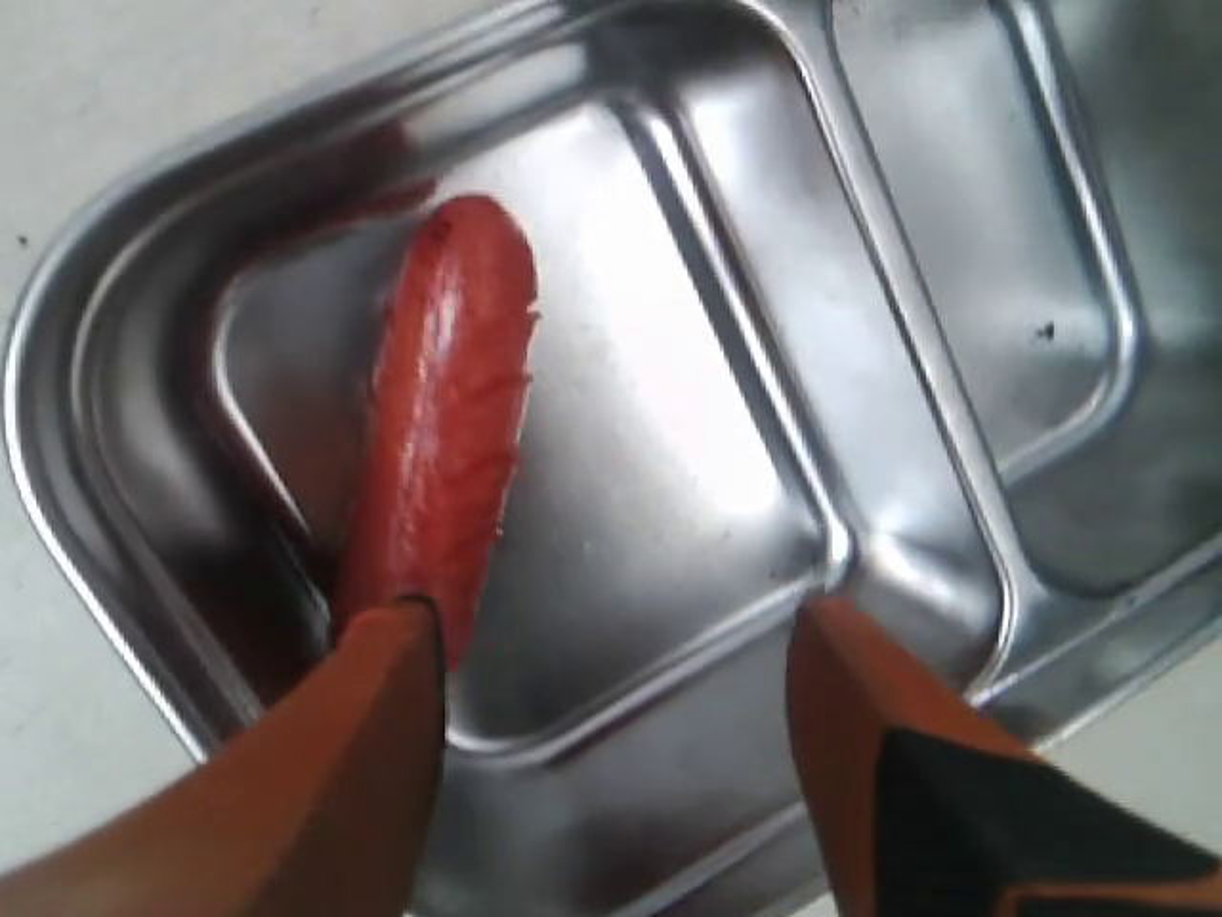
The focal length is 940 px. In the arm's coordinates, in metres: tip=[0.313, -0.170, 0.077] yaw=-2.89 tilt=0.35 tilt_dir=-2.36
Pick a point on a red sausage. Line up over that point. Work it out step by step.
Red sausage: pixel (451, 377)
Spot straight below the gripper: (500, 499)
Gap right in the image ≈ -0.012 m
Gap up in the image ≈ 0.030 m
Image right, in the arm's axes = (cos(yaw), sin(yaw)) = (cos(-2.89), sin(-2.89)) = (-0.969, -0.249)
Image up, in the arm's axes = (-sin(yaw), cos(yaw)) = (0.249, -0.969)
Move = gap right * image right + gap up * image up = -0.012 * (-0.969, -0.249) + 0.030 * (0.249, -0.969) = (0.019, -0.026) m
Target = tip + move = (0.313, -0.170) + (0.019, -0.026) = (0.332, -0.196) m
Length of the move = sqrt(0.019^2 + (-0.026)^2) = 0.032 m
Lined up already (within 0.02 m)? 0.032 >= 0.02, so no
